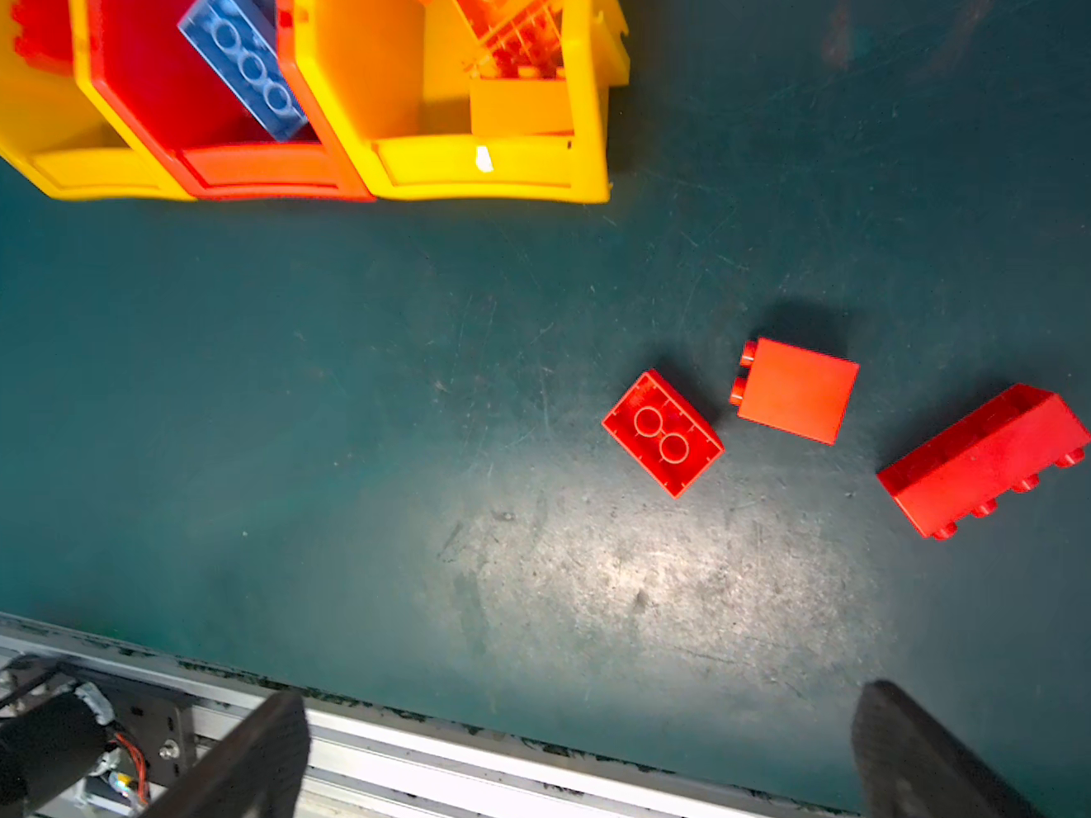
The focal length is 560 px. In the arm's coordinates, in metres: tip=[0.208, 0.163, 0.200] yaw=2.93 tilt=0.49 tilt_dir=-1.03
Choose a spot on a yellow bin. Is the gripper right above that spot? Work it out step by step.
Yellow bin: at (384, 54)
Going straight down, the gripper lands at: (679, 481)
Offset right in the image ≈ -0.135 m
Offset up in the image ≈ 0.181 m
Image right, in the arm's axes = (cos(yaw), sin(yaw)) = (cos(2.93), sin(2.93)) = (-0.978, 0.210)
Image up, in the arm's axes = (-sin(yaw), cos(yaw)) = (-0.210, -0.978)
Move = offset right × image right + offset up × image up = -0.135 × (-0.978, 0.210) + 0.181 × (-0.210, -0.978) = (0.094, -0.205) m
Goal = tip + move = (0.208, 0.163) + (0.094, -0.205) = (0.302, -0.042) m
Distance to move = √(0.094² + (-0.205)²) = 0.226 m
Lined up (within 0.02 m)? 0.226 ≥ 0.02, so no
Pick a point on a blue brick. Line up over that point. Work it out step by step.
Blue brick: at (224, 26)
Going straight down, the gripper lands at: (679, 481)
Offset right in the image ≈ -0.220 m
Offset up in the image ≈ 0.202 m
Image right, in the arm's axes = (cos(yaw), sin(yaw)) = (cos(2.93), sin(2.93)) = (-0.978, 0.210)
Image up, in the arm's axes = (-sin(yaw), cos(yaw)) = (-0.210, -0.978)
Move = offset right × image right + offset up × image up = -0.220 × (-0.978, 0.210) + 0.202 × (-0.210, -0.978) = (0.173, -0.244) m
Goal = tip + move = (0.208, 0.163) + (0.173, -0.244) = (0.381, -0.081) m
Distance to move = √(0.173² + (-0.244)²) = 0.299 m
Lined up before the move (within 0.02 m)? 0.299 ≥ 0.02, so no
